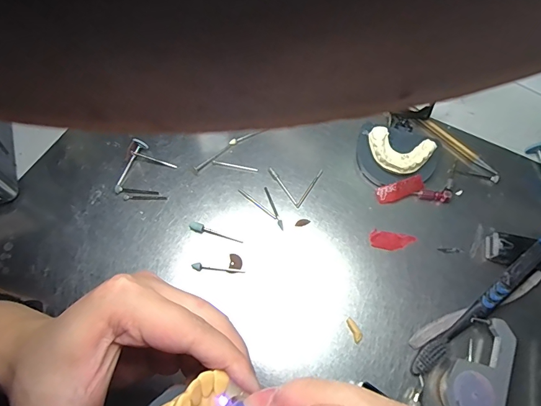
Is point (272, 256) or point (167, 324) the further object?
point (272, 256)

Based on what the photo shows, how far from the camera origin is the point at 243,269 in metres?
0.312

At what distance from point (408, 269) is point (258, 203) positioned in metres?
0.136

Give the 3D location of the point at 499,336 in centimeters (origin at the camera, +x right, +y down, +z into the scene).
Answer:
(16.5, 9.6, 28.2)

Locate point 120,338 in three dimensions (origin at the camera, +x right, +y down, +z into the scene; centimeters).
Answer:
(-7.2, 6.5, 17.7)

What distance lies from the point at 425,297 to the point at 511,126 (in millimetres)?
199

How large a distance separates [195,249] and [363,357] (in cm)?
15.6

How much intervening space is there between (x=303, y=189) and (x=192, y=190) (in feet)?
0.332

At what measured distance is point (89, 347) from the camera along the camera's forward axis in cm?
16.9

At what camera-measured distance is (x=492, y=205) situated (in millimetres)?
338

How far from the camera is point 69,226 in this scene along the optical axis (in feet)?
1.058

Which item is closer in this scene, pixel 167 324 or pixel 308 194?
pixel 167 324

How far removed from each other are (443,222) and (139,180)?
0.272 m

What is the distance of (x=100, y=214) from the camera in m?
0.329

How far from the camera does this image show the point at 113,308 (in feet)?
0.570

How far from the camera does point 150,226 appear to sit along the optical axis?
32.6cm

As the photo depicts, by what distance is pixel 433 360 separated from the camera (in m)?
0.283

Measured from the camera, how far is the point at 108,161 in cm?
35.0

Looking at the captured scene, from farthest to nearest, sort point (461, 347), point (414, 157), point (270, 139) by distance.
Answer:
1. point (270, 139)
2. point (414, 157)
3. point (461, 347)

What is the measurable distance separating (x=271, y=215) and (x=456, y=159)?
0.582 ft

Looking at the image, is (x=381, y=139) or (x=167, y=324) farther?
(x=381, y=139)

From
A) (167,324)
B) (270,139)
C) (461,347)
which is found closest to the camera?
(167,324)

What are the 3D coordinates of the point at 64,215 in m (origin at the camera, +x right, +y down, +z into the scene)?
(-0.184, 0.011, 0.328)
